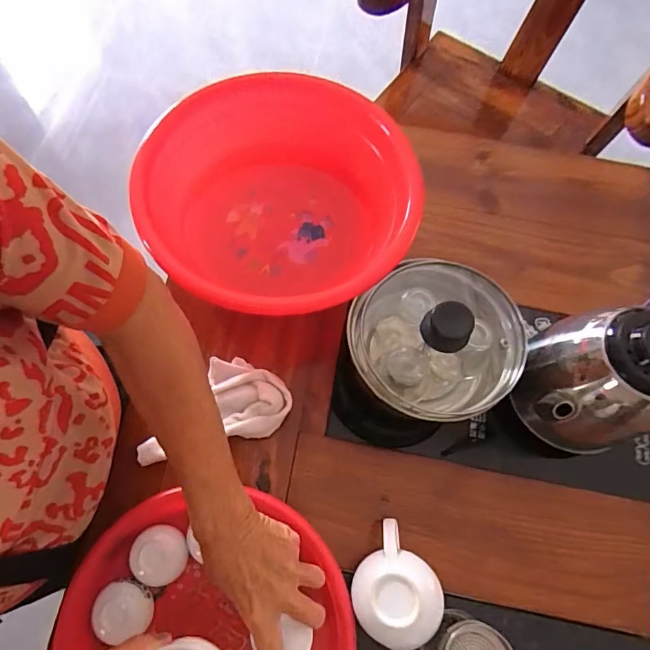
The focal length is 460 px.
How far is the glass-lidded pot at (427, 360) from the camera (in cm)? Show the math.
Edges: (345, 341), (528, 341)
Real size ≈ 18.5 cm
Size in pixels = 528 - 345 = 183 px
Distance from the camera = focal length * real size / size in pixels = 460 * 18.5 / 183 = 46.5 cm
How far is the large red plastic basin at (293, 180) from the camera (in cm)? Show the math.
Edges: (128, 194), (423, 194)
Real size ≈ 35.2 cm
Size in pixels = 423 - 128 = 295 px
Distance from the camera = focal length * real size / size in pixels = 460 * 35.2 / 295 = 54.9 cm
